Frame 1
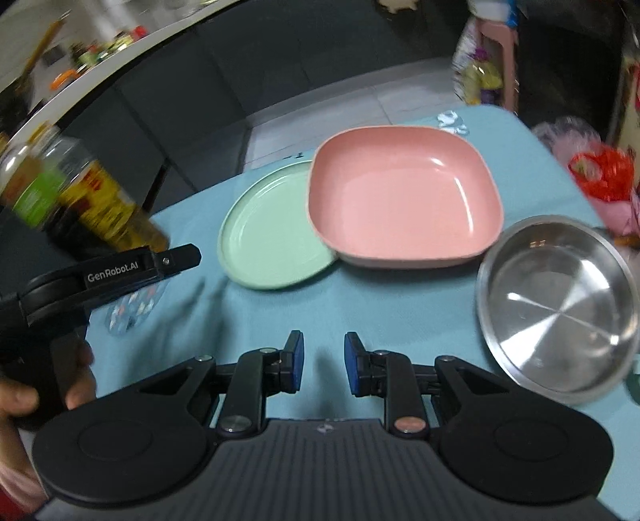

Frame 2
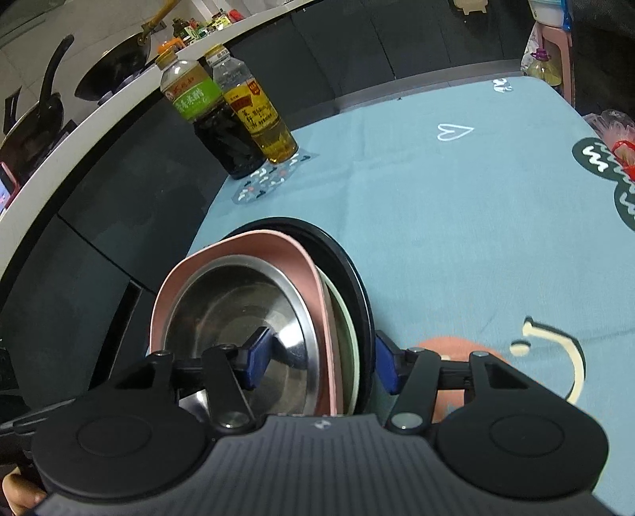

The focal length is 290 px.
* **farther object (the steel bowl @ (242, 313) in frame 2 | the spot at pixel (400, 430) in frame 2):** steel bowl @ (242, 313) in frame 2
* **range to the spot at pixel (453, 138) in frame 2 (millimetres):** 310
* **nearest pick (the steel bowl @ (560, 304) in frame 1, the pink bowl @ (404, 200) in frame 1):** steel bowl
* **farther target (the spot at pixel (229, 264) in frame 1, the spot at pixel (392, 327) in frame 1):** spot at pixel (229, 264) in frame 1
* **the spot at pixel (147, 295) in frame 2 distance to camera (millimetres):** 471
